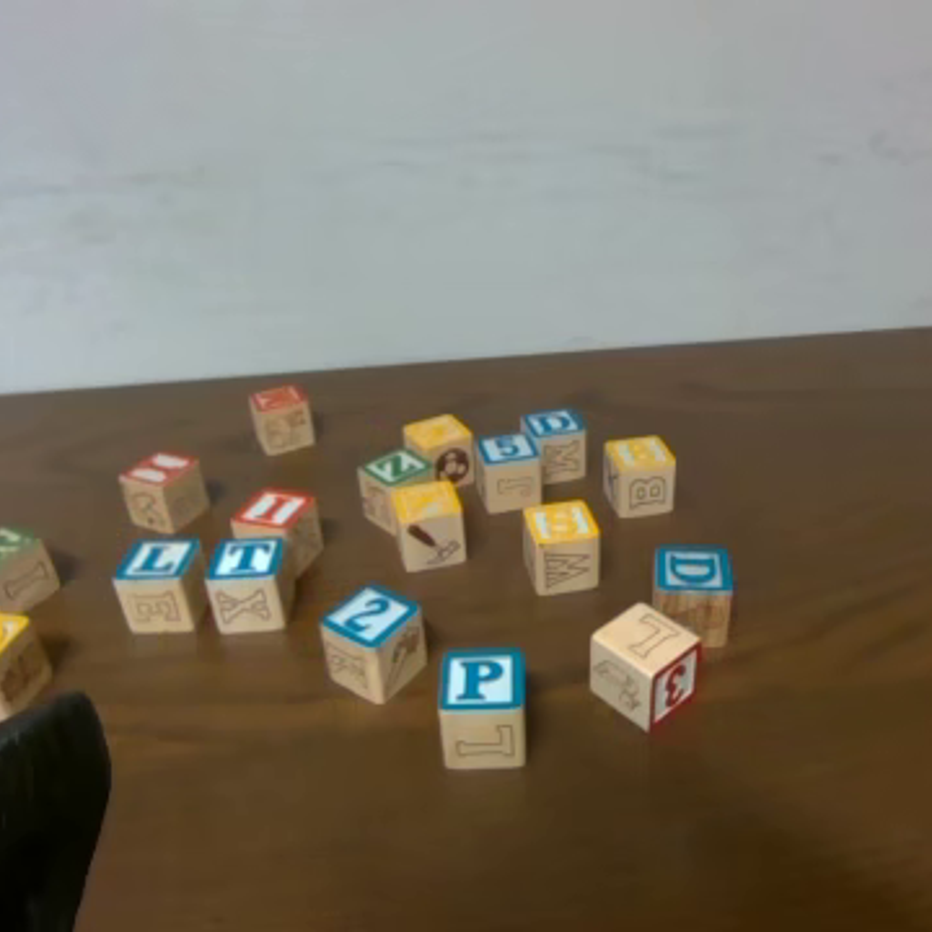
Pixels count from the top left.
Pulling the red-faced cube at (643, 648) to centre it in the picture: is the leading edge its left or right side? Answer in JSON.
=> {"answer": "left"}
If the pale wooden cube at (371, 632) tows the red-faced cube at (643, 648) behind it, which way is the pair heading in the image, left or right? Answer in JSON.
=> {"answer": "left"}
